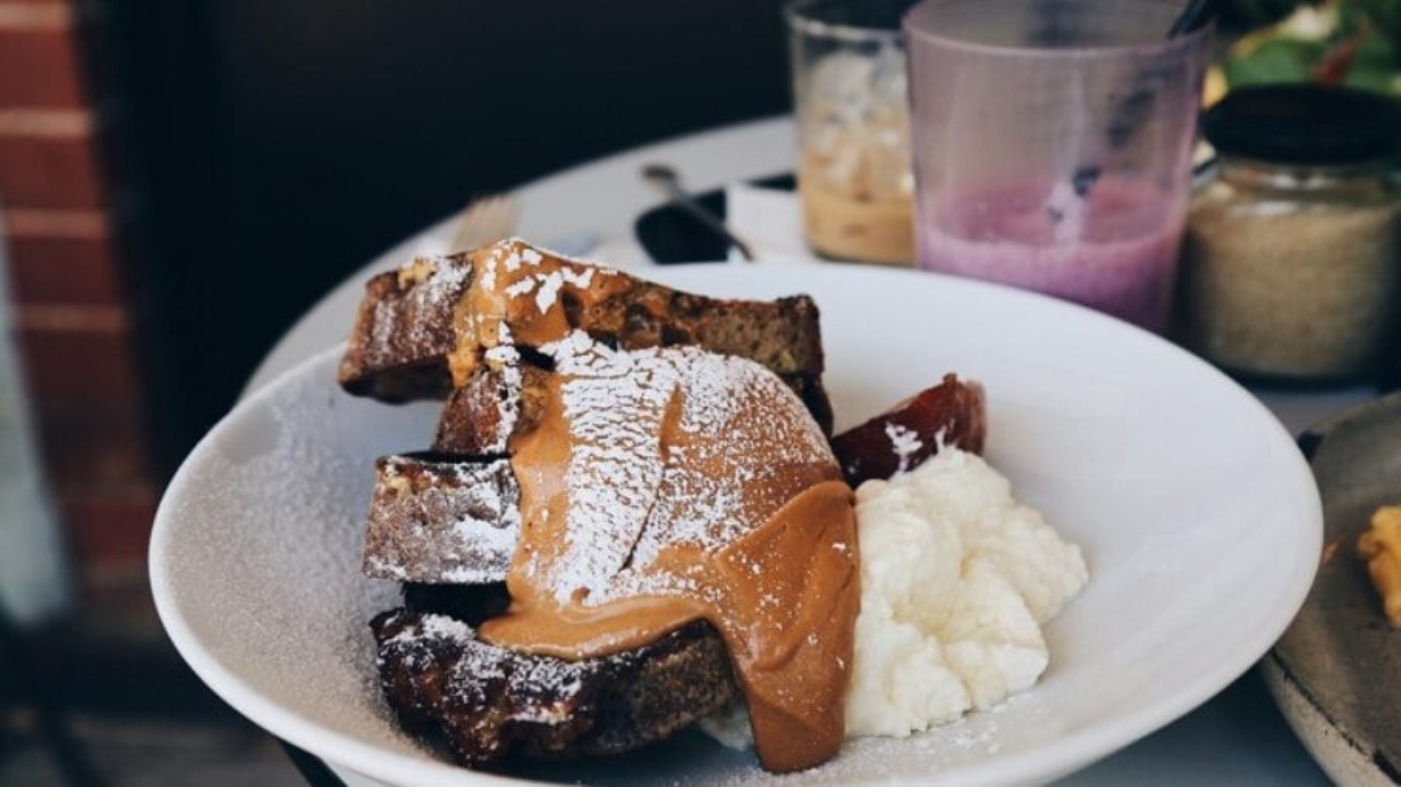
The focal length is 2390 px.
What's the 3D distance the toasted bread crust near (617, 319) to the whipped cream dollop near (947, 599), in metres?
0.093
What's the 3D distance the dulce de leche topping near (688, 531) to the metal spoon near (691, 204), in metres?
0.300
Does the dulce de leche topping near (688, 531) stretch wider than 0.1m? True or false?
False
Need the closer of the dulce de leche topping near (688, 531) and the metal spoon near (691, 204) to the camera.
dulce de leche topping
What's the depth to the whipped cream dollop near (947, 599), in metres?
0.488
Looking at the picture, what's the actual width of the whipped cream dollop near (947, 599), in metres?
0.059
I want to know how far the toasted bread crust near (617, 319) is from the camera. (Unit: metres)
0.513
